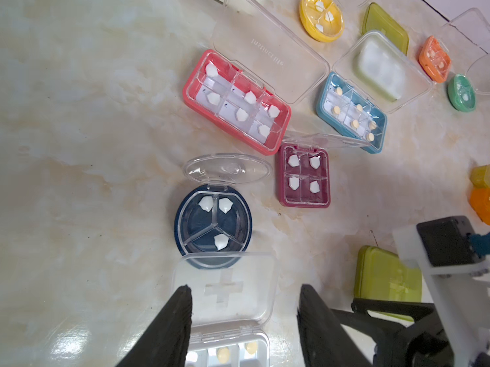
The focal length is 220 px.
In the approach direction, what's the distance between the fingertips and the white box at pixel (232, 344), in m? 0.052
Aligning with the white box at pixel (232, 344). Lateral correction? Vertical correction, in m? left: 0.008, then down: 0.129
